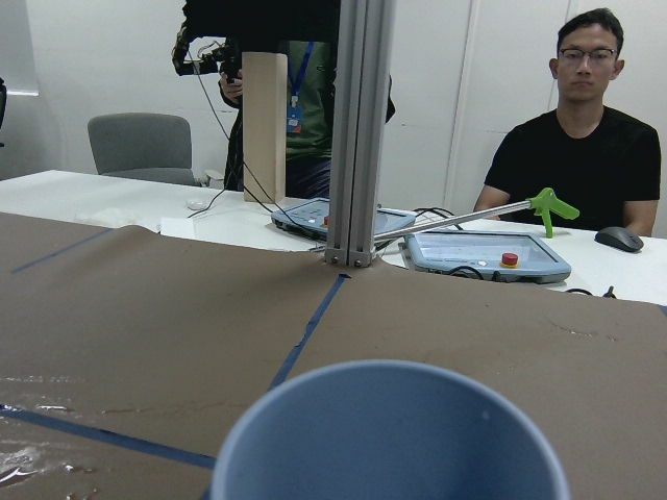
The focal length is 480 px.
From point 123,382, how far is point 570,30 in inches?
59.61

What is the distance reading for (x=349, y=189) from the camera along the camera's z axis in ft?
2.062

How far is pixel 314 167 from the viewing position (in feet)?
5.242

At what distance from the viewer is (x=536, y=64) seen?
2253mm

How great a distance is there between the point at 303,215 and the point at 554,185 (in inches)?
32.68

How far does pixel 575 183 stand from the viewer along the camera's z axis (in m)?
1.449

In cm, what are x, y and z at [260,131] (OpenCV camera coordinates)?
(-20.0, -31.3, 129.3)

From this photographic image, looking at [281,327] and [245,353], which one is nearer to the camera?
[245,353]

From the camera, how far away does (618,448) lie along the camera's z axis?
36.3cm

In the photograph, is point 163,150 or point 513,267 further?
point 163,150

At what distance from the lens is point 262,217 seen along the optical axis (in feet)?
4.035

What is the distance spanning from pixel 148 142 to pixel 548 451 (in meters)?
2.275

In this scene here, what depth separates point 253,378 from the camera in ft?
1.378

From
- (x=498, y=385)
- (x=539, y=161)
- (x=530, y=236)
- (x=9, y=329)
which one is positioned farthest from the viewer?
(x=539, y=161)

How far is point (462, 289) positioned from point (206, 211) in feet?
2.631

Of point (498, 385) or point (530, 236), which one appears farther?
point (530, 236)

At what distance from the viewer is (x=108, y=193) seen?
1.388 meters

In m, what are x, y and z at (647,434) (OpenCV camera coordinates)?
(0.247, 0.147, 0.379)

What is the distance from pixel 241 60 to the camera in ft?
4.516

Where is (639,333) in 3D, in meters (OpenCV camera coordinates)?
(0.339, 0.095, 0.535)

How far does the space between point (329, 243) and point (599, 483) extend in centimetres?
41.7

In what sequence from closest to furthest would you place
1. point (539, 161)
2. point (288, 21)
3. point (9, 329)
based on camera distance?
1. point (9, 329)
2. point (288, 21)
3. point (539, 161)

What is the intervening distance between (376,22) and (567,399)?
444 mm
